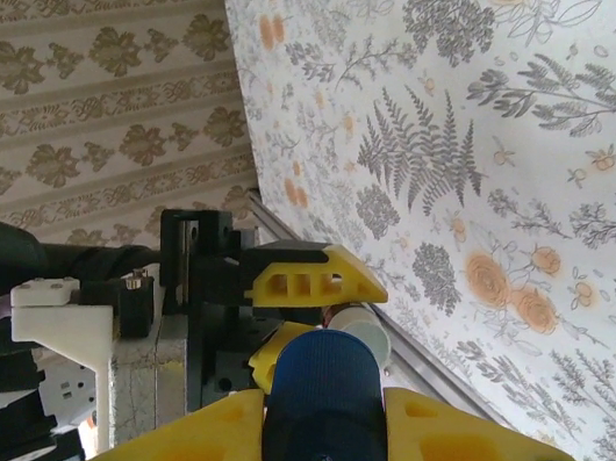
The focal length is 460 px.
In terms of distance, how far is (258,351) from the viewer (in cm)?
20.2

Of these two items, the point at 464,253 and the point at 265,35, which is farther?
the point at 265,35

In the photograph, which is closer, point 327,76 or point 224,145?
point 327,76

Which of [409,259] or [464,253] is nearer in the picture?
[464,253]

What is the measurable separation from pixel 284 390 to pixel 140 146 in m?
0.714

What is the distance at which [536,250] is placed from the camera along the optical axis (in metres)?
0.263

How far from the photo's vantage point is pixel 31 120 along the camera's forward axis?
65.5cm

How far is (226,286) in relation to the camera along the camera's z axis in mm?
197

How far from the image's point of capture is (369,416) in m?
0.080

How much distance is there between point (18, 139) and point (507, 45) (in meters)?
0.669

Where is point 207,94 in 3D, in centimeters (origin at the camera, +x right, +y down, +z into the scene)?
(-16.4, -22.2, 74.7)

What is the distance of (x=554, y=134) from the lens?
230 mm

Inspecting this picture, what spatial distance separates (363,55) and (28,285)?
0.301 metres

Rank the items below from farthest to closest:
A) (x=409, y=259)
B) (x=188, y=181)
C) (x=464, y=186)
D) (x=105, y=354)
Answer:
(x=188, y=181), (x=409, y=259), (x=464, y=186), (x=105, y=354)

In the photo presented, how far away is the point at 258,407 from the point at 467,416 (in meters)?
0.037

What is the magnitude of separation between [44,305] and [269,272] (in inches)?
3.39

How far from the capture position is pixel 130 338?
0.140 metres

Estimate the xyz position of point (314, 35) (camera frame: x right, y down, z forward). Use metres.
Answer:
(0.006, -0.185, 0.432)

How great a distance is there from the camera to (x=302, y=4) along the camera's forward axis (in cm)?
43.2

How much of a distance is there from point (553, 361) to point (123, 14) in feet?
2.256

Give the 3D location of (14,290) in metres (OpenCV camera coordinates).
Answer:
(-0.099, 0.020, 0.154)

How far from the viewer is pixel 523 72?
0.772 ft

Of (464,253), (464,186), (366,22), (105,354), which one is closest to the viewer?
(105,354)
